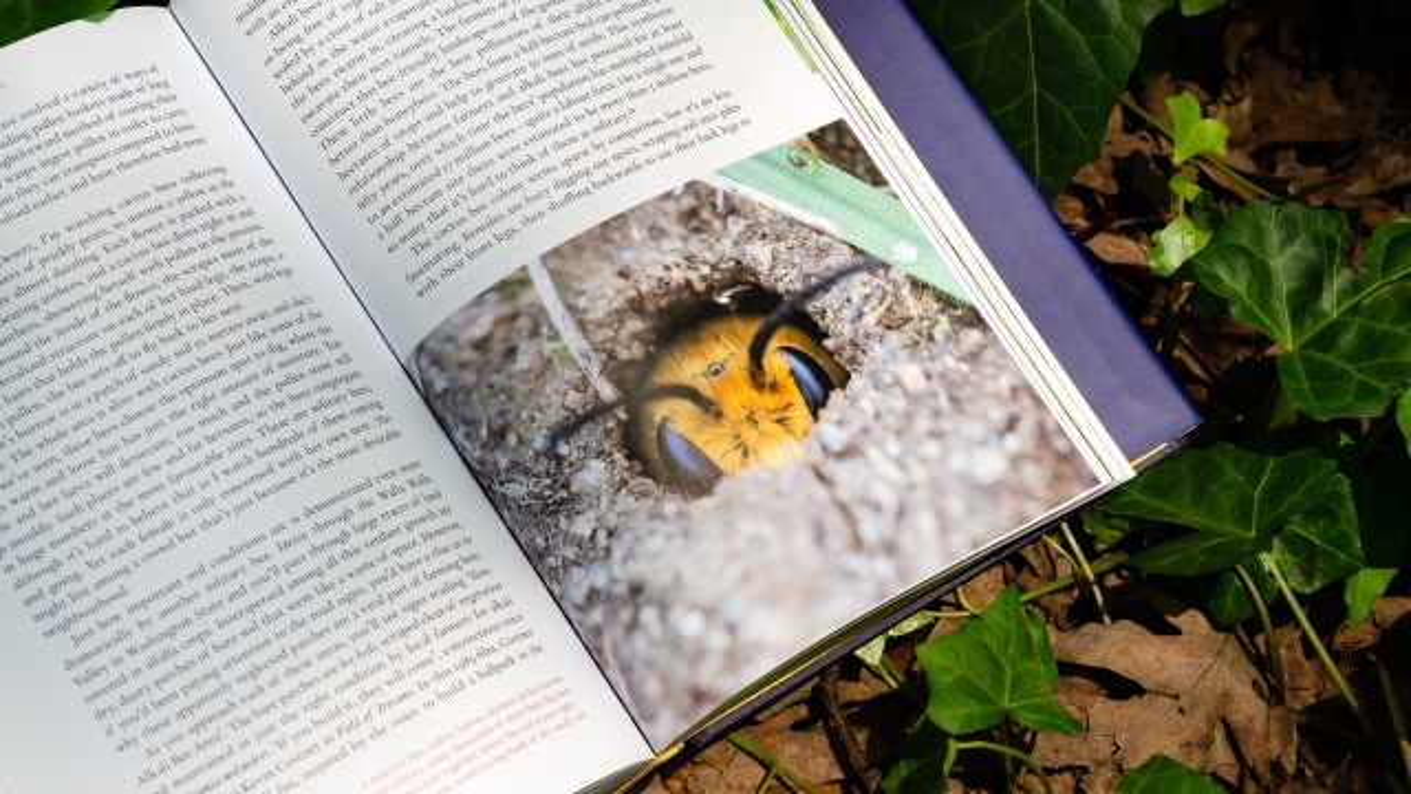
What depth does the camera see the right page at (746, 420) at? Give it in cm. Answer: 48.8cm
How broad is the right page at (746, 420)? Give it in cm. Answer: 15.3cm
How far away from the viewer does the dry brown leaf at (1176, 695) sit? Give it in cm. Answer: 54.4cm
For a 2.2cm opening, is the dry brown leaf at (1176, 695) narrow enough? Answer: no
